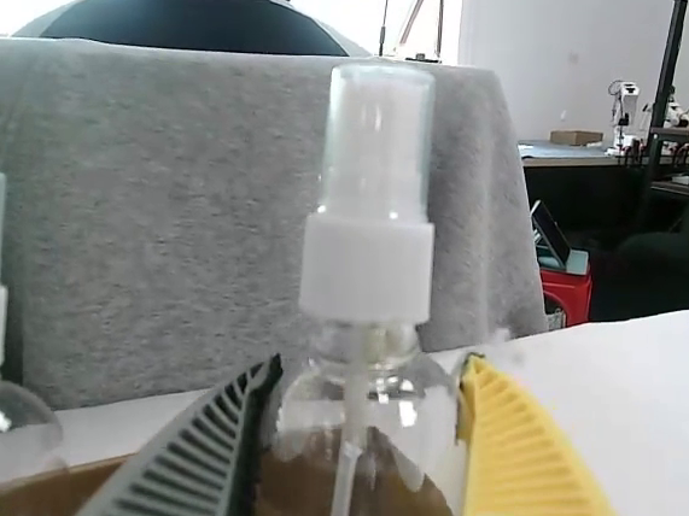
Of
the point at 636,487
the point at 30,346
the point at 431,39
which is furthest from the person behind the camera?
the point at 431,39

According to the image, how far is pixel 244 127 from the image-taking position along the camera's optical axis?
0.296m

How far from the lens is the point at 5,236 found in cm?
28.7

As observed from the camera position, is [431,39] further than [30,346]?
Yes

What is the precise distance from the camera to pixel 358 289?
91mm

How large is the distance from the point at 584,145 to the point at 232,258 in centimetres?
214.6

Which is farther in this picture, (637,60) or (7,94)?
(637,60)

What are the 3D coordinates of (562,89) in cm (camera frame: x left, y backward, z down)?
(-94.5, -237.0, -72.8)

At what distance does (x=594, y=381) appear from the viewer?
31.3 cm

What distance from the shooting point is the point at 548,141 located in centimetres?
229.3

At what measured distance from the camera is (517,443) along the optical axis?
9.4cm

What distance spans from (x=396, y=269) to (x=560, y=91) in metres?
2.563

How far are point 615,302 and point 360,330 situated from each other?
5.304 ft

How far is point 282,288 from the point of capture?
0.322 meters

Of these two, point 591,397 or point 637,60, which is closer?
point 591,397

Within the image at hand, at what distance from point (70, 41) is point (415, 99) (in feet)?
0.814

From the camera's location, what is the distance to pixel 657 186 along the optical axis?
1777 mm

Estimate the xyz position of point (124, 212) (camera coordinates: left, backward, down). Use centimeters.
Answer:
(11.6, -28.7, -2.4)

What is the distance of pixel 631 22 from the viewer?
2358mm

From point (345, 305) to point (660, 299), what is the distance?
5.220ft

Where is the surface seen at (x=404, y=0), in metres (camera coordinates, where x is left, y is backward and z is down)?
(-0.246, -2.228, -1.050)

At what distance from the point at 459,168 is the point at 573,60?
2.325m

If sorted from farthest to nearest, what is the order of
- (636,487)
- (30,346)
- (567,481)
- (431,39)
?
(431,39), (30,346), (636,487), (567,481)
